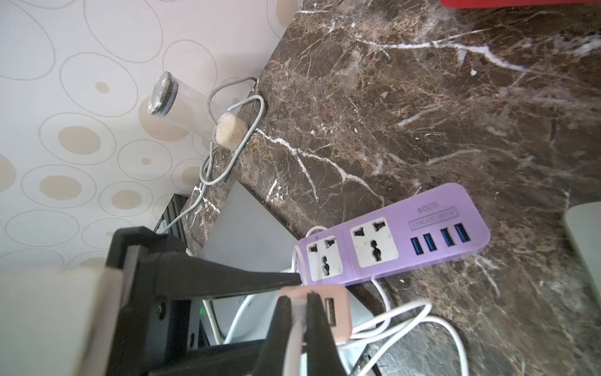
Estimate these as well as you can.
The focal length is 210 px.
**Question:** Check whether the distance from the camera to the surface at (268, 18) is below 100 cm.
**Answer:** Yes

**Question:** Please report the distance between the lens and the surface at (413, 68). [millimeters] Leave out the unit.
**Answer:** 241

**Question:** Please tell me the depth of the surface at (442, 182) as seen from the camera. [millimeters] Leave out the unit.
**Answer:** 196

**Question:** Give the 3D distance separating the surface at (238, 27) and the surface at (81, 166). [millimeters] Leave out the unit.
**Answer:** 430

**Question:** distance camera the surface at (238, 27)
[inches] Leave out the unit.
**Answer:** 17.8

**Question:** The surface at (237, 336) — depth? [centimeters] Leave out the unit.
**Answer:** 29.1

